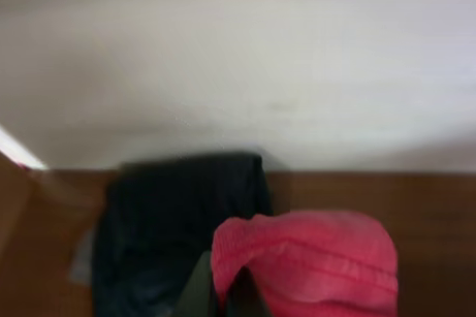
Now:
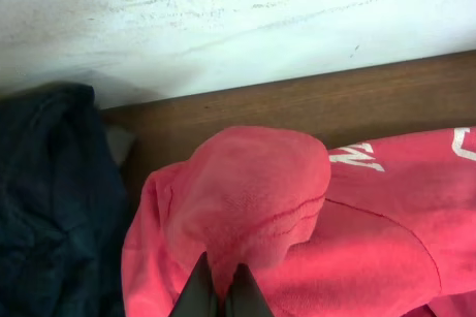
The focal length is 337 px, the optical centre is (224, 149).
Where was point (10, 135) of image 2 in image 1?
[229, 175]
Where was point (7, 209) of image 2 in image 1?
[221, 209]
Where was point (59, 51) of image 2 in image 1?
[256, 141]
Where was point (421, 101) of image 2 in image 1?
[438, 196]
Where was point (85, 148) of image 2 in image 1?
[258, 188]
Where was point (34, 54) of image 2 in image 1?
[245, 140]
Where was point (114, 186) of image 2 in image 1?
[268, 210]
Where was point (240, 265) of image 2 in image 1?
on the gripper
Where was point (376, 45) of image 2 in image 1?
[412, 163]
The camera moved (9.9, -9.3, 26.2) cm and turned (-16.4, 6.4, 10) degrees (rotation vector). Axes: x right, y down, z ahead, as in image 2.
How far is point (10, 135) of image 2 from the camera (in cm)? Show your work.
In image 1: (229, 175)
Lens distortion: small
Without the rotation = (229, 175) rotated by (16.4, -6.4, -10) degrees = (187, 80)
Parallax in x = 187 - 10 = 177 px
Pixels from centre = 187 - 224 = -37 px
Depth = (focal length · move right - pixels from centre · move ahead) / parallax = (337 · 9.9 - (-37) · 26.2) / 177 = (3336.3 - (-969.4)) / 177 = 4305.7 / 177 = 24.3 cm
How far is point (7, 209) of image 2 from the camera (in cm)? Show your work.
In image 1: (221, 209)
Lens distortion: small
Without the rotation = (221, 209) rotated by (16.4, -6.4, -10) degrees = (185, 115)
Parallax in x = 185 - 7 = 178 px
Pixels from centre = 185 - 224 = -39 px
Depth = (focal length · move right - pixels from centre · move ahead) / parallax = (337 · 9.9 - (-39) · 26.2) / 178 = (3336.3 - (-1021.8)) / 178 = 4358.1 / 178 = 24.5 cm
